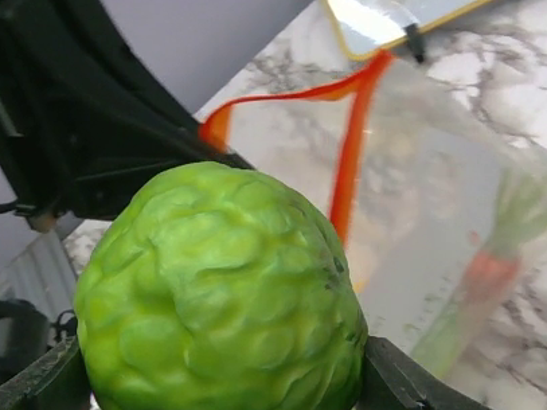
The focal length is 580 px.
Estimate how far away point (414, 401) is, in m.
0.10
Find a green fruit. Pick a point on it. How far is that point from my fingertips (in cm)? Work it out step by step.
Where the fingertips would meet: pixel (228, 347), depth ≈ 14.9 cm
Green fruit: pixel (221, 324), depth ≈ 11.2 cm
Forward = object depth − fingertip depth = 11.2 − 14.9 = -3.7 cm
Right of the fingertips ≈ 0.0 cm
Down from the fingertips ≈ -0.9 cm
Distance = √(forward² + right² + down²) = √((-3.7)² + 0.0² + (-0.9)²) = 3.8 cm
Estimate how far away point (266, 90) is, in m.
0.70
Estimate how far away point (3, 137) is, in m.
0.25
